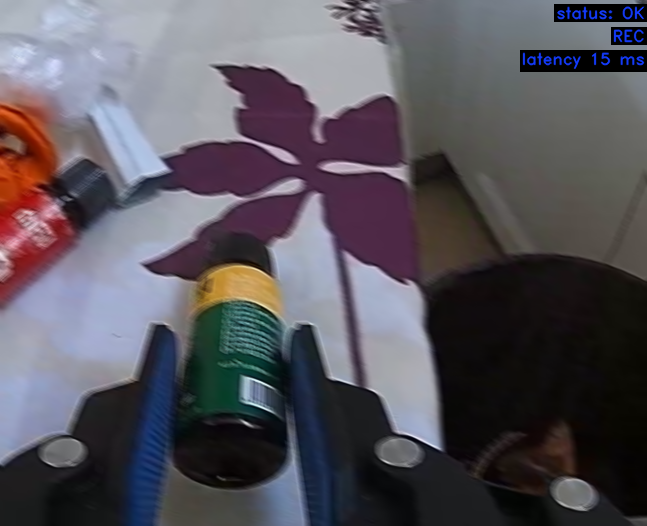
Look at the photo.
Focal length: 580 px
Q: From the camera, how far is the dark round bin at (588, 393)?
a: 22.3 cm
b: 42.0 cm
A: b
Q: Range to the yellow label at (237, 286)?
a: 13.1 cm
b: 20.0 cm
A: a
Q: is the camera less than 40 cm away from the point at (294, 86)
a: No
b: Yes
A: b
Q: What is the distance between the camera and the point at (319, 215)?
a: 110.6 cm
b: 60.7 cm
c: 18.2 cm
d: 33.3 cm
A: c
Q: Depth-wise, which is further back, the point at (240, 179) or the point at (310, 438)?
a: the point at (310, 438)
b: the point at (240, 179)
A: b
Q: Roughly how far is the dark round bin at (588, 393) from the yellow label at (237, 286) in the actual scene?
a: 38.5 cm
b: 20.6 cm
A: a
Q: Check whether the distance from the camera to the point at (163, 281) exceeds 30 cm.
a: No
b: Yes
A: a
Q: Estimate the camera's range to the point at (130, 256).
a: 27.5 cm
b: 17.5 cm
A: b
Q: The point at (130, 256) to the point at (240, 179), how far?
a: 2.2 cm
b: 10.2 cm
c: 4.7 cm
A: c
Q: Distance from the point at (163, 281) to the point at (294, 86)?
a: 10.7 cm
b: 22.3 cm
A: a
